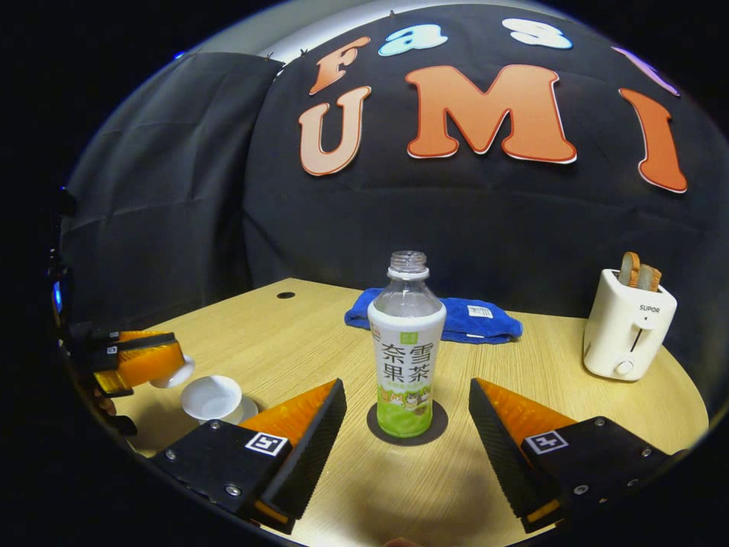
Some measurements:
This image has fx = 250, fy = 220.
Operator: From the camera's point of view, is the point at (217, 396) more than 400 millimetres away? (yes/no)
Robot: no
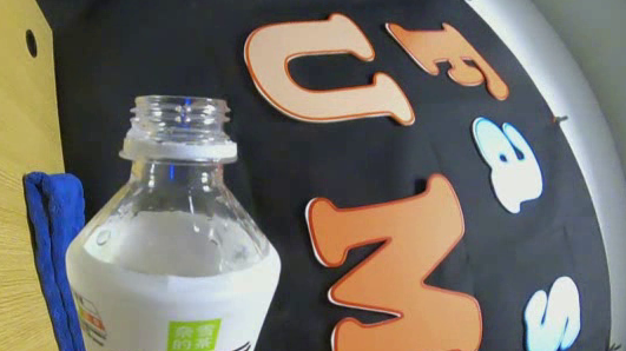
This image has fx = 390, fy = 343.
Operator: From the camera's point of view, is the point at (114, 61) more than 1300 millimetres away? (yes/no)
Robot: no
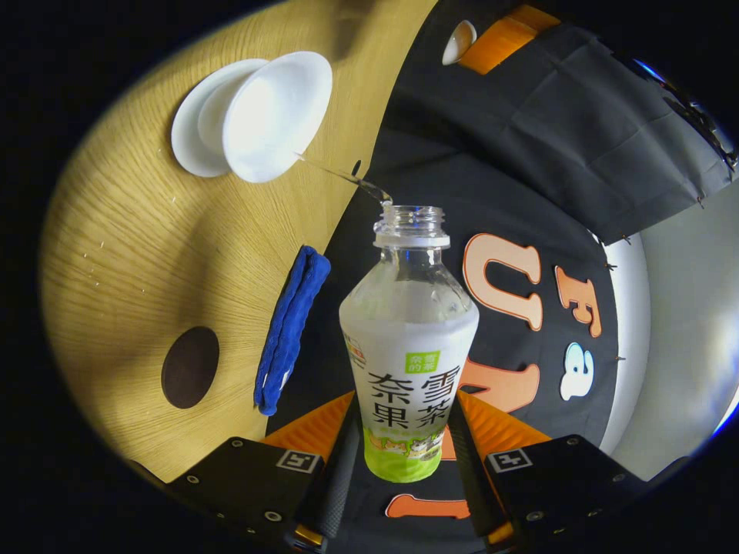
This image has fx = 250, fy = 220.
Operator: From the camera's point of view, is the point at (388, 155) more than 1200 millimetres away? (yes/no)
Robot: no
